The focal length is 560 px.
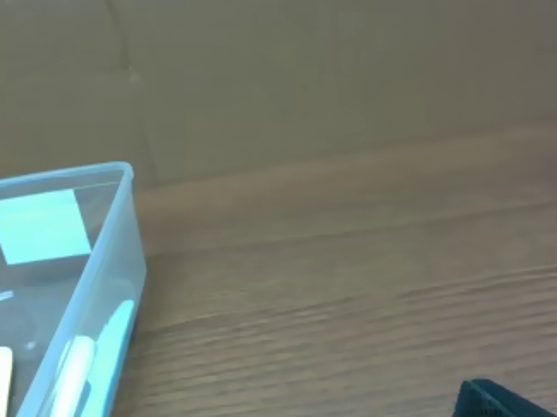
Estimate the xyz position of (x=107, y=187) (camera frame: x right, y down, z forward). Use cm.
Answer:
(-13.8, -1.7, 43.7)

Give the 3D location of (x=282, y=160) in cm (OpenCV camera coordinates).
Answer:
(0.3, -5.4, 63.7)

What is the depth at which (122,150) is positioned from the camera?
0.612m

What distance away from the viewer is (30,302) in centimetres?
45.1

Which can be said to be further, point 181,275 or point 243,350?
point 181,275

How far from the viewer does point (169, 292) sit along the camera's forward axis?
0.443 metres

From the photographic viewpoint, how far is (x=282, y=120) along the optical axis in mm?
615

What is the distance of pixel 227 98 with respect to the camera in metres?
0.597

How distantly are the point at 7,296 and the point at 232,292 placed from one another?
0.679 ft

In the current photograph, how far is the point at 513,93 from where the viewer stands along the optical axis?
62.7 centimetres

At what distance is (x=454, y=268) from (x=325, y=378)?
0.140 meters

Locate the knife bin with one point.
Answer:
(121, 253)

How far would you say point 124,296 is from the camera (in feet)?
1.344

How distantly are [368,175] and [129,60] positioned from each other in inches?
10.70

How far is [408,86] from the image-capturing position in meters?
0.612

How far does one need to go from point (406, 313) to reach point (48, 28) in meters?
0.435

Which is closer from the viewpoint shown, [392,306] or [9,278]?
[392,306]

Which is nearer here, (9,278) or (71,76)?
(9,278)
